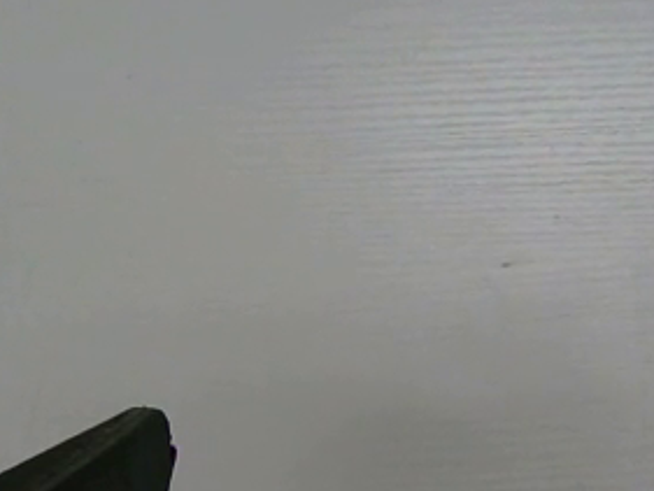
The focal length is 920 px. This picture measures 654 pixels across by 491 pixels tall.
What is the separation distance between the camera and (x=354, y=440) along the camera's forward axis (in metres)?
0.34

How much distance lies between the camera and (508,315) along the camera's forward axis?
33.4cm

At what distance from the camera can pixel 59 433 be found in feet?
1.19

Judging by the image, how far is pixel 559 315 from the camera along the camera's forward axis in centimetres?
33.1

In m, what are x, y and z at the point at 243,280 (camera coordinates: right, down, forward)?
(-0.031, 0.014, 0.356)

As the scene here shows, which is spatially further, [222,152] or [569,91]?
[222,152]

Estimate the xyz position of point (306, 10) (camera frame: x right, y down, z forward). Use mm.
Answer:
(-7, -90, 365)

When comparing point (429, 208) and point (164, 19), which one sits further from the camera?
point (164, 19)

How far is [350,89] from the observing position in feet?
1.17

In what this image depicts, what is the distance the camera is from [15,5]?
389 millimetres

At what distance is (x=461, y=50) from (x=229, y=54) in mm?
90

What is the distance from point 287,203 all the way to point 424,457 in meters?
0.11

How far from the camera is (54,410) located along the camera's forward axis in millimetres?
363

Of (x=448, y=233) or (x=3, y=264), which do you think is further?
(x=3, y=264)

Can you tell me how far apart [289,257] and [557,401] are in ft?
0.38

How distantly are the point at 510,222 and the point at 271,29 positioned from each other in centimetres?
11.9

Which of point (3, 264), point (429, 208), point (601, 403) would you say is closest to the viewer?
point (601, 403)

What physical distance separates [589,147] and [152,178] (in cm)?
16.8

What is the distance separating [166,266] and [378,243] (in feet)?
0.27

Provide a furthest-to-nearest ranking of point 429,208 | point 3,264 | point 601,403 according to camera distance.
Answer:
point 3,264
point 429,208
point 601,403

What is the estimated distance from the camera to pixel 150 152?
37.0 cm

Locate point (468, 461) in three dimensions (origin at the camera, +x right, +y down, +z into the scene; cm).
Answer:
(5.2, 8.0, 33.0)

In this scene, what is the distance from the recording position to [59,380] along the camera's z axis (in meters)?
0.36
